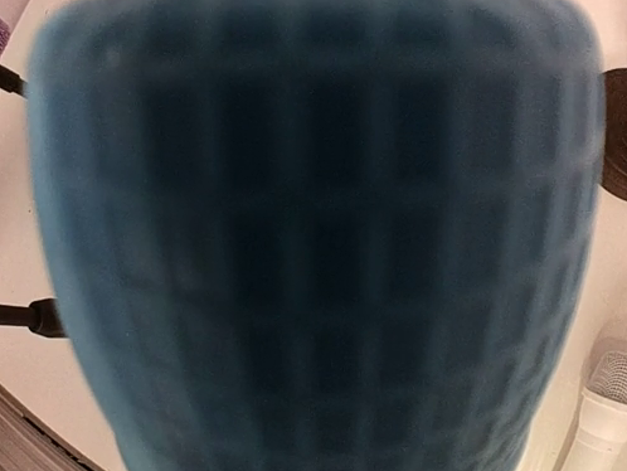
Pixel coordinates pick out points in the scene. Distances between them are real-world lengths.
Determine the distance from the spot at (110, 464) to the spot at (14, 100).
502 millimeters

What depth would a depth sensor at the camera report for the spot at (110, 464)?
355 millimeters

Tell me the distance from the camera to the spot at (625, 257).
257 millimeters

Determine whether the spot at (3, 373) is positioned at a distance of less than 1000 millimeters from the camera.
yep

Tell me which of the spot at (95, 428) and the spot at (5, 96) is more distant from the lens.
the spot at (5, 96)

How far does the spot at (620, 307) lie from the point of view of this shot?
253 millimeters

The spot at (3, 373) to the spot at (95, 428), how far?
176 millimeters

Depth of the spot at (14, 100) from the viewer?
504 millimeters

